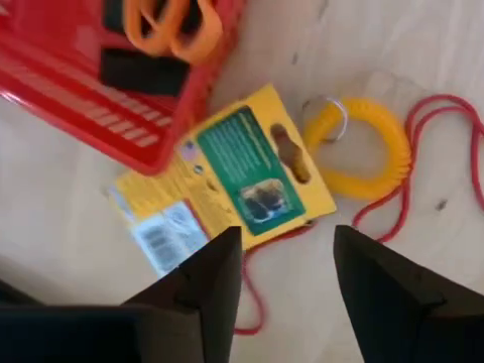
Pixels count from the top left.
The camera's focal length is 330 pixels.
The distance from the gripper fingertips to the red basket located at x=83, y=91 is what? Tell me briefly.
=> Distance is 12.4 cm.
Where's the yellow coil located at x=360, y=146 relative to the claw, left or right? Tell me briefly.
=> Right.
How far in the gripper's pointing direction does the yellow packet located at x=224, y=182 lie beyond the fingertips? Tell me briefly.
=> 6.5 cm forward.
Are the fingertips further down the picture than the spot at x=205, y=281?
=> No.
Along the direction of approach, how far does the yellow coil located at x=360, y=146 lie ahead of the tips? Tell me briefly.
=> Approximately 6.1 cm.
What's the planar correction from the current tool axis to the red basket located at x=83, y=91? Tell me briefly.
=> You'd move 9.5 cm left and 4.2 cm up.
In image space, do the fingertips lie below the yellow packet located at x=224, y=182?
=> Yes.
